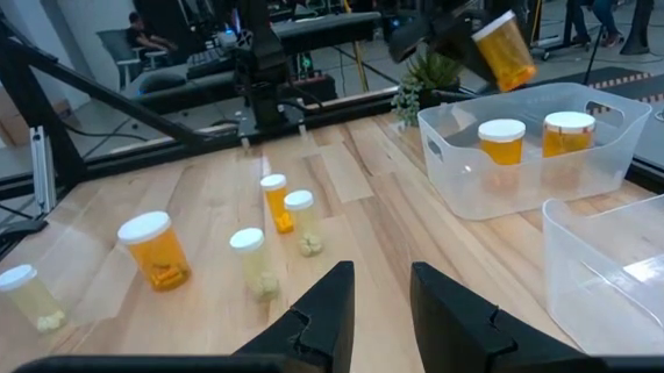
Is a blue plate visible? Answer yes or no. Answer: no
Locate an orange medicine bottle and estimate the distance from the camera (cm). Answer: column 507, row 52, 36.9 cm
